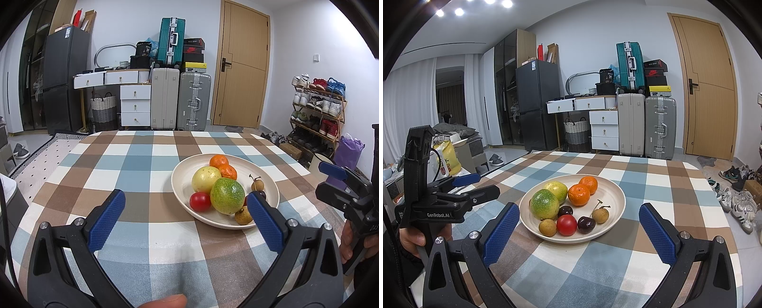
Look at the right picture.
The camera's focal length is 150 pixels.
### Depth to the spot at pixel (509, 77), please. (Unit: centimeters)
214.8 centimeters

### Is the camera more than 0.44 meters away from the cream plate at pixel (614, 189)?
No

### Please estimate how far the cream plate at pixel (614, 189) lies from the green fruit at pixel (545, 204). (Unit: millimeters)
147 millimeters

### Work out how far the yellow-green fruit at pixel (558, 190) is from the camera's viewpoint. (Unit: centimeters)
26.1 centimeters

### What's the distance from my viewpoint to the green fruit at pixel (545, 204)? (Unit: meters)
0.209 meters

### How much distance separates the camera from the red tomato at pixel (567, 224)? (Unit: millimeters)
197 millimeters

